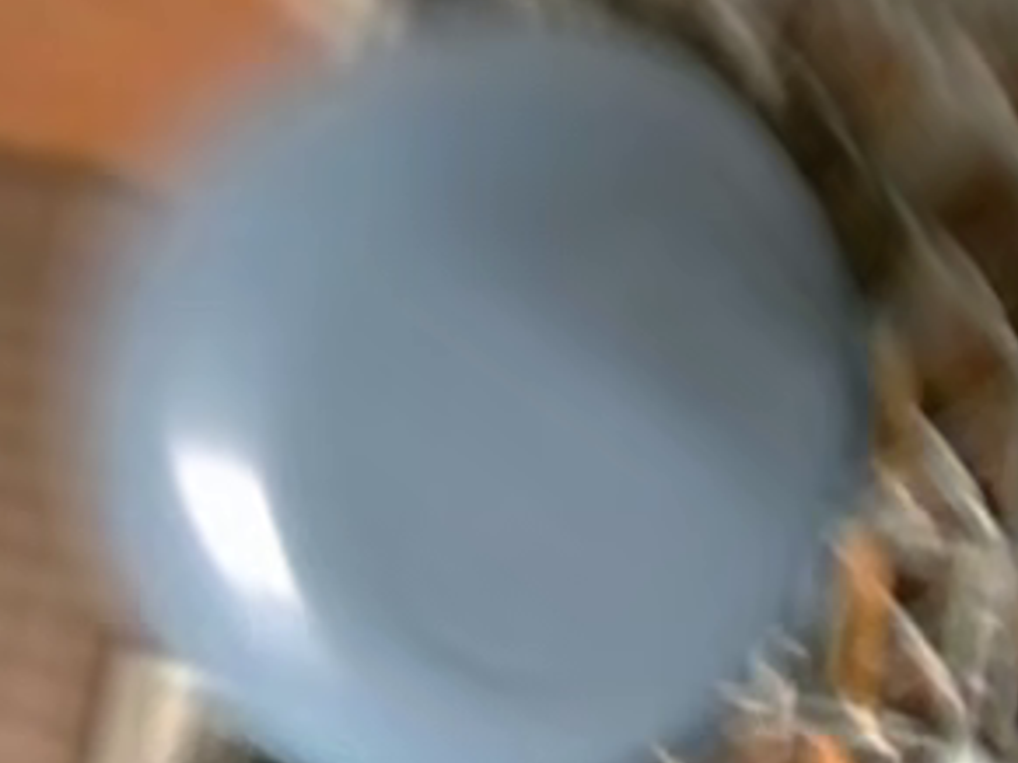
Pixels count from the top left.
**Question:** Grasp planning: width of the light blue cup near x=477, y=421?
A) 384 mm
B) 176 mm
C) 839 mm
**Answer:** B)

